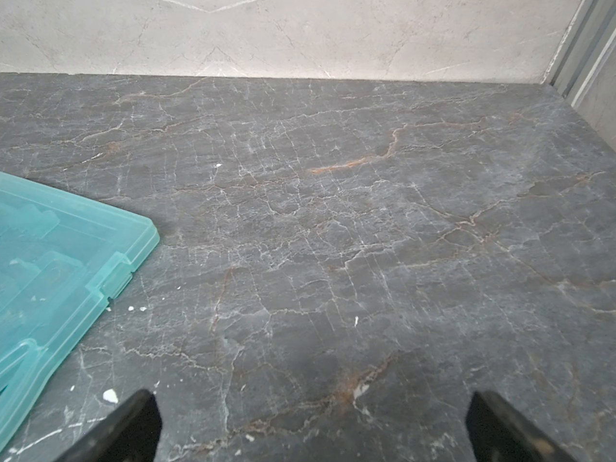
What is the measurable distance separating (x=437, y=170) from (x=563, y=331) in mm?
144

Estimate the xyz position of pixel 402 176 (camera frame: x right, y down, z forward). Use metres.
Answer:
(0.081, -0.044, 0.276)

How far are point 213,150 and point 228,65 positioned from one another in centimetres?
17.1

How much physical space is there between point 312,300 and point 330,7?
320mm

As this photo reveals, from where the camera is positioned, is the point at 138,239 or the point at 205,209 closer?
the point at 138,239

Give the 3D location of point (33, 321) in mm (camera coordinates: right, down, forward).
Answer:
(-160, 49, 198)

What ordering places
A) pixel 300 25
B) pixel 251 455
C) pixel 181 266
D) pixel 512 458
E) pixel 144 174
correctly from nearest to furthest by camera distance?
pixel 512 458, pixel 251 455, pixel 181 266, pixel 144 174, pixel 300 25

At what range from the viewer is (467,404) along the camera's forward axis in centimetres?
16.6

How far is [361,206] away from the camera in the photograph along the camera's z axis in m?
0.254

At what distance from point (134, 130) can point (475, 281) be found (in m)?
0.325

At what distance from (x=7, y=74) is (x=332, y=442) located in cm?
51.8

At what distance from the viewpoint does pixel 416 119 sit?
0.336 metres

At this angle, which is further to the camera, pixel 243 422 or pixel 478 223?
pixel 478 223

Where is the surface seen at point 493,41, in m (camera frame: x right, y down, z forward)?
(0.222, -0.212, 0.374)

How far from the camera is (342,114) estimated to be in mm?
342

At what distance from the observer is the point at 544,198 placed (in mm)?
257

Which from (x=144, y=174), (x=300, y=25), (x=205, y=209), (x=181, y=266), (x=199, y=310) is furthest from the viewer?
(x=300, y=25)

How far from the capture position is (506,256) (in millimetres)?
222

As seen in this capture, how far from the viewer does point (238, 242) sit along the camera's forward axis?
9.15 inches

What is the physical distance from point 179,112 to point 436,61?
0.310 meters

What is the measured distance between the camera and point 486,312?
196 mm

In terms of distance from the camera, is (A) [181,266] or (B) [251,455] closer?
(B) [251,455]

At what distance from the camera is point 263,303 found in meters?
0.203
